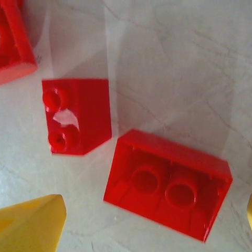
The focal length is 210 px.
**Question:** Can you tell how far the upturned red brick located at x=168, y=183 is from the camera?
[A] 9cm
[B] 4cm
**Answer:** A

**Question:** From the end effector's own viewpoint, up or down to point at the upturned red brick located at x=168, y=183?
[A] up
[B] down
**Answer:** A

